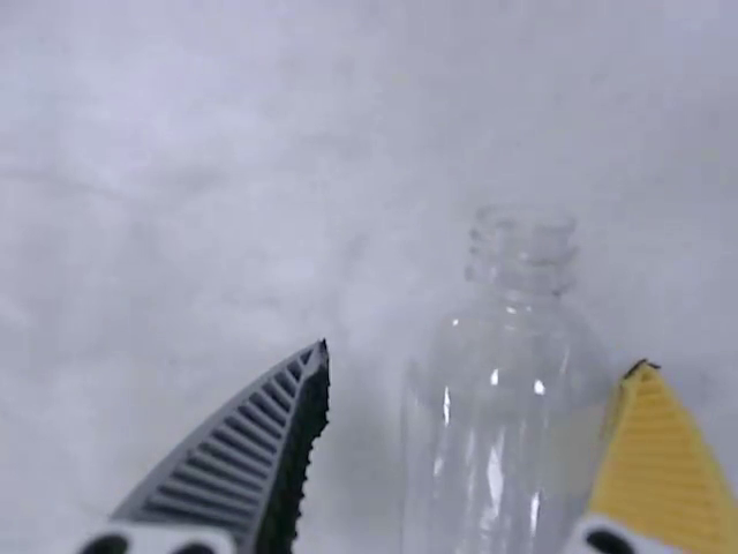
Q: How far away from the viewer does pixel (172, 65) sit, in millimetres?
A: 100 millimetres
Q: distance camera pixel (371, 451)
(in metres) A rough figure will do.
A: 0.14 metres
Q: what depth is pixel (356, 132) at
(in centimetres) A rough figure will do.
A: 10 centimetres
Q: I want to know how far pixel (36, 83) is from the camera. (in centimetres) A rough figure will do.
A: 10 centimetres
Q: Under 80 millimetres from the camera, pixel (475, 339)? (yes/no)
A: No
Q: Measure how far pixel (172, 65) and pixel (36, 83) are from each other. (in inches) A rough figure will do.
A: 1 inch
